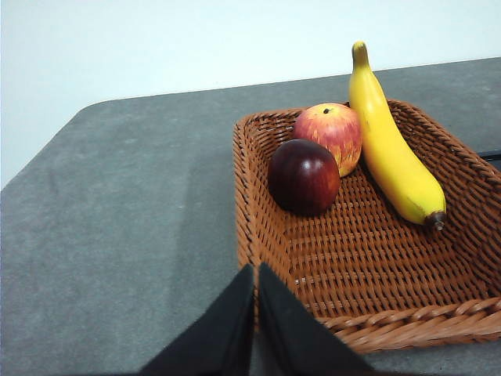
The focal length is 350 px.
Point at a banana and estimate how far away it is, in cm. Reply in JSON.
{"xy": [409, 186], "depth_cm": 29.2}
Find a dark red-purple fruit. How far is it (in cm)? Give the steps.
Position in the image: (303, 171)
Edge pixels: (268, 165), (338, 189)
Size in pixels = sqrt((338 - 268)**2 + (189 - 165)**2) = 74 px
Real size ~ 6.5 cm
Distance from the camera = focal length * real size / size in pixels = 350 * 6.5 / 74 = 30.7 cm
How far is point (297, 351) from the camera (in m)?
0.072
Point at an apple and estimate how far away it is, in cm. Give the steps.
Position in the image: (329, 124)
Edge pixels: (306, 109), (360, 154)
Size in pixels = sqrt((360 - 306)**2 + (154 - 109)**2) = 70 px
Real size ~ 7.0 cm
Distance from the camera = focal length * real size / size in pixels = 350 * 7.0 / 70 = 35.0 cm
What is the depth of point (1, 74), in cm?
64.9
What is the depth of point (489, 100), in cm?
54.6
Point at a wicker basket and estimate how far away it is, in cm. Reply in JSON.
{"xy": [390, 282], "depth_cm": 25.5}
